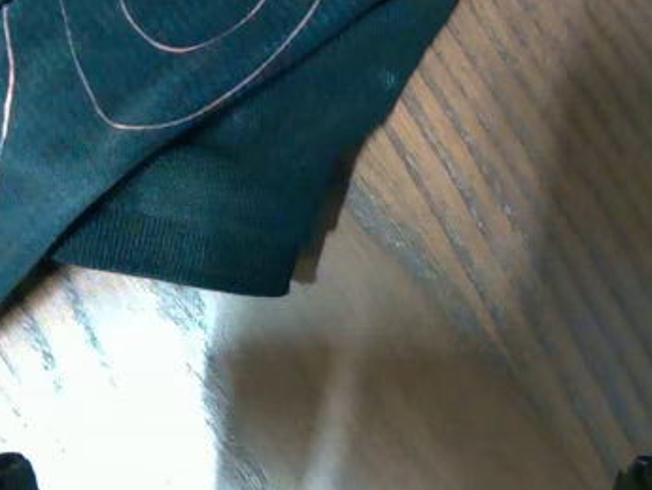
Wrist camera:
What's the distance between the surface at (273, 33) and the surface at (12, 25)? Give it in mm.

53

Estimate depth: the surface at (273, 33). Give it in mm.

132

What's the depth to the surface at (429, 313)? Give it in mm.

144

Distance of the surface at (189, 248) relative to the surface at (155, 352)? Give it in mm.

32

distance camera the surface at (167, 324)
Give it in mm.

147

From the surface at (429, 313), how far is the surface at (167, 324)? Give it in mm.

63

